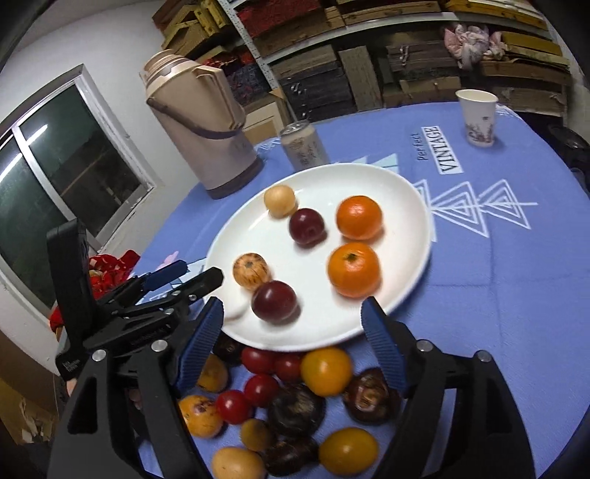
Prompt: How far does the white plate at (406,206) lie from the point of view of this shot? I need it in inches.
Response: The white plate at (406,206) has a depth from the camera of 8.4 inches.

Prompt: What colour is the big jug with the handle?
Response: Beige

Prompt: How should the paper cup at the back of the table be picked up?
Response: Gently, without squeezing it

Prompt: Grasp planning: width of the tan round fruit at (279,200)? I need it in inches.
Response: In reality, the tan round fruit at (279,200) is 1.7 inches wide.

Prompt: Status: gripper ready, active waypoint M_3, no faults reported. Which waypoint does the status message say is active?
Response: The active waypoint is M_3.

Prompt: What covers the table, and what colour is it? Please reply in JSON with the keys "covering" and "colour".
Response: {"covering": "tablecloth", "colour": "blue"}

